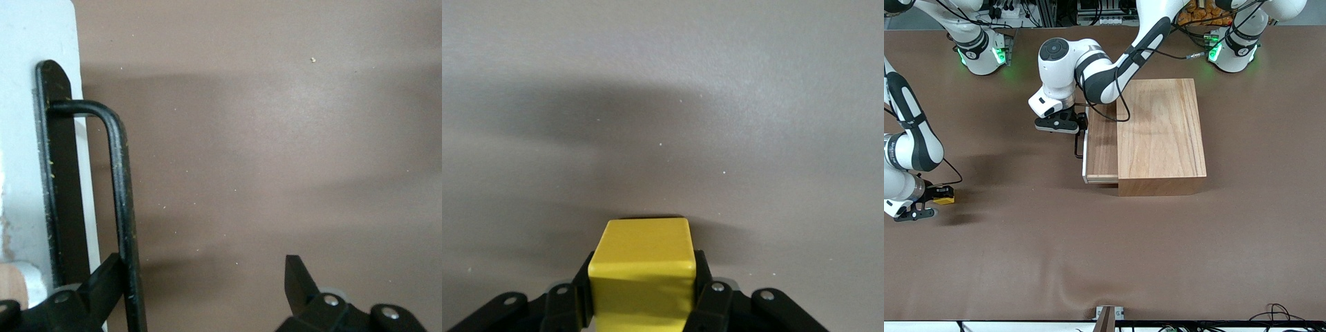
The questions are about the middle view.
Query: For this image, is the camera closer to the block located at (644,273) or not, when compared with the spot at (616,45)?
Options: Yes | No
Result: Yes
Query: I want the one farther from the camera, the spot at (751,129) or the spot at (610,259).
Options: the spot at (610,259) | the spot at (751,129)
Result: the spot at (751,129)
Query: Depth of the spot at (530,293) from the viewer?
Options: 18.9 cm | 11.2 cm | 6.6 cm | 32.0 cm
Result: 18.9 cm
